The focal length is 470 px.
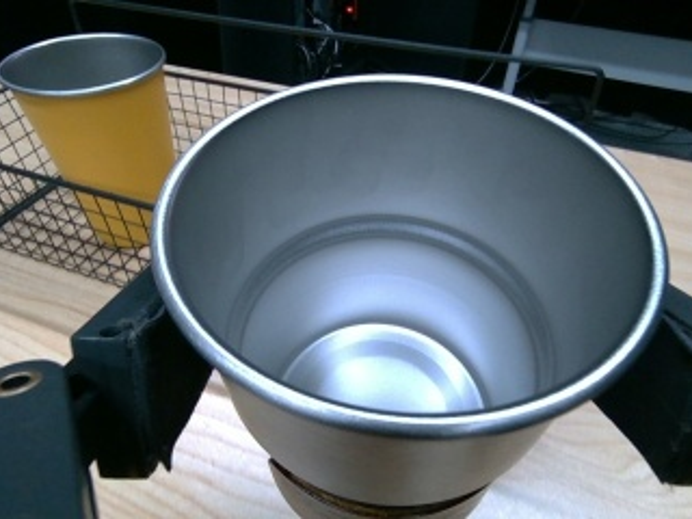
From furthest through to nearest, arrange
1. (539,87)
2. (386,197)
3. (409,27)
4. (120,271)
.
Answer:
(539,87) → (409,27) → (120,271) → (386,197)

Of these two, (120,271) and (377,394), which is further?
(120,271)

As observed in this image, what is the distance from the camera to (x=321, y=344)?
5.09 inches

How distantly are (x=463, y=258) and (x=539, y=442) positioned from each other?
147 millimetres

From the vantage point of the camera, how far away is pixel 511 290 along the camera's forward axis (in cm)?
10.6

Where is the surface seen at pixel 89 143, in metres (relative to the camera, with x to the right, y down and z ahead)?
(-0.136, -0.062, 0.250)

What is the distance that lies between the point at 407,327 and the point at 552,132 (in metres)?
0.065

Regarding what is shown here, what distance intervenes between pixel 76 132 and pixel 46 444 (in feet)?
0.776

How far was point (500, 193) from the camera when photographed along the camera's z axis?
0.102 metres

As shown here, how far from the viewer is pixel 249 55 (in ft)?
4.918

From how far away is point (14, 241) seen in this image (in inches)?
12.53

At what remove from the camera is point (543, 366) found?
0.096 metres

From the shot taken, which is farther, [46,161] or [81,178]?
[46,161]

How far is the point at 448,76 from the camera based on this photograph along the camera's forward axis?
1620 mm

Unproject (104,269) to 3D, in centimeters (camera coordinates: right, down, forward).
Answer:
(-15.3, 0.6, 29.8)

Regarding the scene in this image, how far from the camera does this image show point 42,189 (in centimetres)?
35.5

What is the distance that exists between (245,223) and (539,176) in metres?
0.060
